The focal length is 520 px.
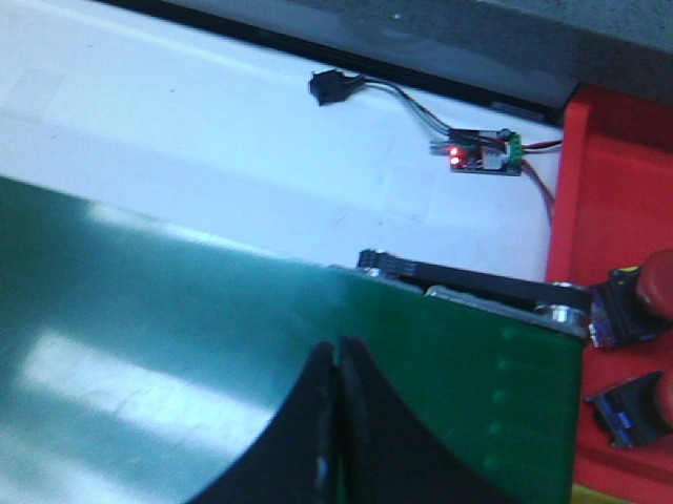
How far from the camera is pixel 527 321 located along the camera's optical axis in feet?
0.810

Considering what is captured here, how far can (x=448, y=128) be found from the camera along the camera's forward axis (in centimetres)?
37.0

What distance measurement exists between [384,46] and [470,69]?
6.3 centimetres

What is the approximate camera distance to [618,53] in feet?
0.973

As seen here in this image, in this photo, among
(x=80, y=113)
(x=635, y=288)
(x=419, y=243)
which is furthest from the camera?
(x=80, y=113)

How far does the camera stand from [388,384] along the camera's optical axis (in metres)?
0.091

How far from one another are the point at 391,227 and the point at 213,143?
13.7 centimetres

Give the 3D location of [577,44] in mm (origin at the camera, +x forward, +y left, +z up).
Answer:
(300, -141, 112)

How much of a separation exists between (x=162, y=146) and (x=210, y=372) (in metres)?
0.187

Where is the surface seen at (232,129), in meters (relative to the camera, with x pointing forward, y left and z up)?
(0.367, 0.071, 0.078)

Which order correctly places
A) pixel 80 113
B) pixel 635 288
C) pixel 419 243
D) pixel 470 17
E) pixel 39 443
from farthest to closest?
pixel 80 113 → pixel 419 243 → pixel 470 17 → pixel 635 288 → pixel 39 443

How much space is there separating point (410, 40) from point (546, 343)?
21.9 centimetres

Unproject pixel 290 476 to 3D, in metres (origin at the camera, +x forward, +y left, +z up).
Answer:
(0.066, 0.005, -0.030)

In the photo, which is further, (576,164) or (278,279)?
(576,164)

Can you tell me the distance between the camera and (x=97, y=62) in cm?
38.5

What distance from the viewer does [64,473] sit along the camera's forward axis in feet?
0.707

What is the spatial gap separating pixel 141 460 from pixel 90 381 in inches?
1.63

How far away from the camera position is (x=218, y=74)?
38.5 cm

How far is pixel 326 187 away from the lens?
0.352 meters

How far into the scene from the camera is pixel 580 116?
1.102ft

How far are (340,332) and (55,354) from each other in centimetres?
12.8

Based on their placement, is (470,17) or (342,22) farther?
(342,22)
